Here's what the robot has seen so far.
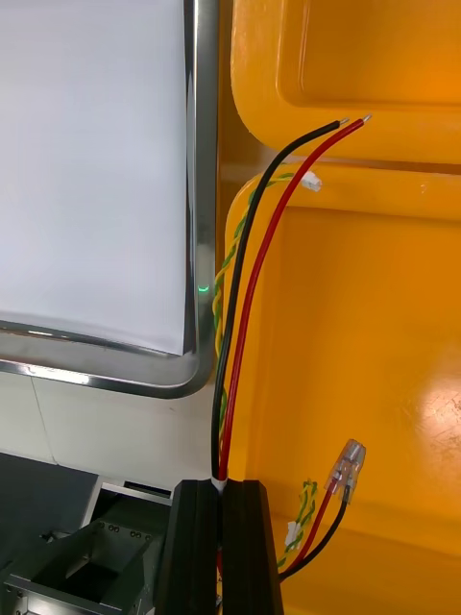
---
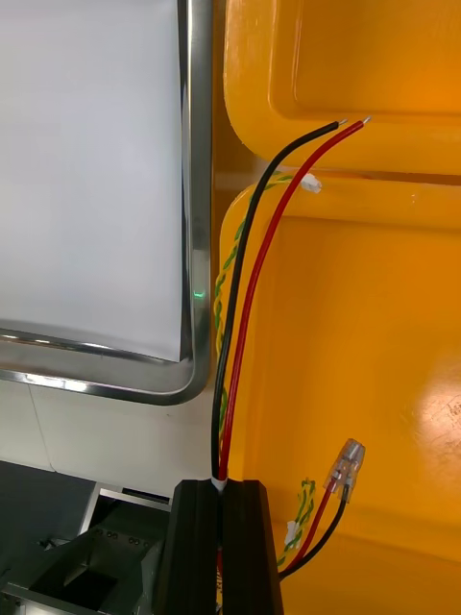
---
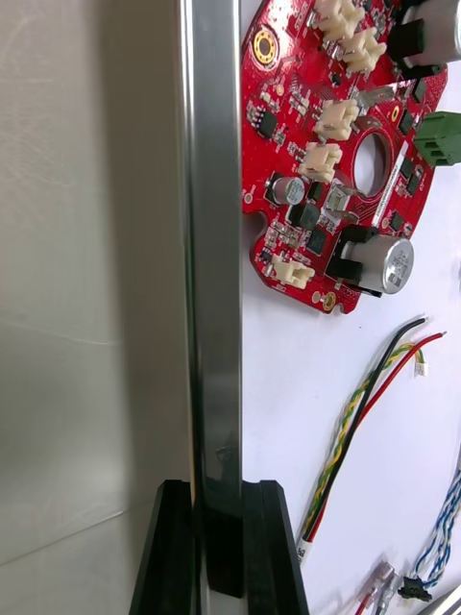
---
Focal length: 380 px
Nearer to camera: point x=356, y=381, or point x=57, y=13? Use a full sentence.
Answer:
Looking at point x=356, y=381 and point x=57, y=13, the camera sits closer to point x=57, y=13.
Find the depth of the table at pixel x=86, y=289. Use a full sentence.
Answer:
In this image, the depth of the table at pixel x=86, y=289 is roughly 92 millimeters.
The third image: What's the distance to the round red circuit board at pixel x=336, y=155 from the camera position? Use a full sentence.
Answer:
From where the picture was taken, the round red circuit board at pixel x=336, y=155 is about 92 millimeters away.
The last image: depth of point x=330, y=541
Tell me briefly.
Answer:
Point x=330, y=541 has a depth from the camera of 163 millimeters.
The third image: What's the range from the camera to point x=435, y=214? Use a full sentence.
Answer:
The estimated depth of point x=435, y=214 from the camera is 152 millimeters.
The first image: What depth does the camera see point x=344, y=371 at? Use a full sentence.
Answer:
Relative to the camera, point x=344, y=371 sits at a depth of 241 millimeters.
